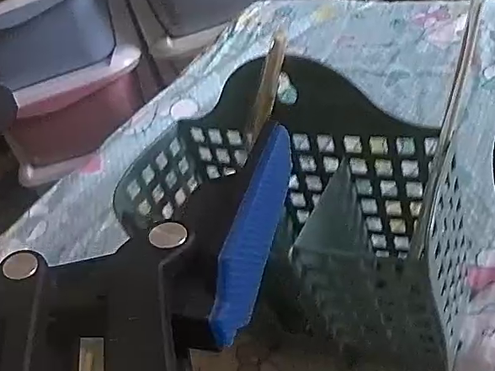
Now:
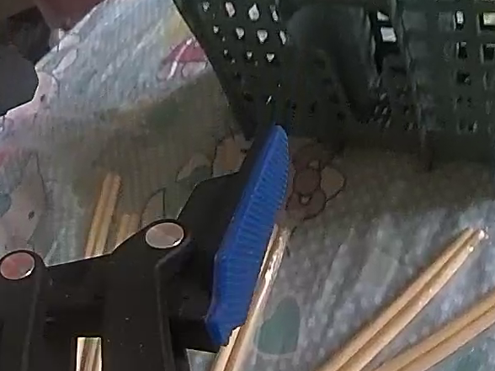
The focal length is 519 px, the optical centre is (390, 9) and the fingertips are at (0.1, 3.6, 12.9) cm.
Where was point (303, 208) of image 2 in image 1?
out of view
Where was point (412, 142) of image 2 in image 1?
[334, 349]
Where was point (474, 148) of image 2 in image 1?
[385, 353]
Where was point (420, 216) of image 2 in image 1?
out of view
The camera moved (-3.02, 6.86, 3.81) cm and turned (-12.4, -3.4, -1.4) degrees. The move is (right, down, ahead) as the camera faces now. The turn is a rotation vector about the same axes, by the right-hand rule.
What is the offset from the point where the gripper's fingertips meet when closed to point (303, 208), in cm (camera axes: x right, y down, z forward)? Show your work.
Same point in image 1: out of view, so can't triangulate
Depth ≈ 23.0 cm
Right of the camera ≈ -4.1 cm
Down from the camera ≈ 9.4 cm
From the fingertips = (right, down, depth) - fingertips = (-4.1, 9.4, 23.0) - (0.1, 3.6, 12.9) = (-4.2, 5.8, 10.1) cm
Between the fingers? no
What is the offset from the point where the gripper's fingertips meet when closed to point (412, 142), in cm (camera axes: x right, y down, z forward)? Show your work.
Same point in image 1: (334, 349)
Lens distortion: too large to triangulate
Depth ≈ 23.9 cm
Right of the camera ≈ 1.0 cm
Down from the camera ≈ 6.3 cm
From the fingertips = (right, down, depth) - fingertips = (1.0, 6.3, 23.9) - (0.1, 3.6, 12.9) = (0.9, 2.7, 11.0) cm
Between the fingers? no
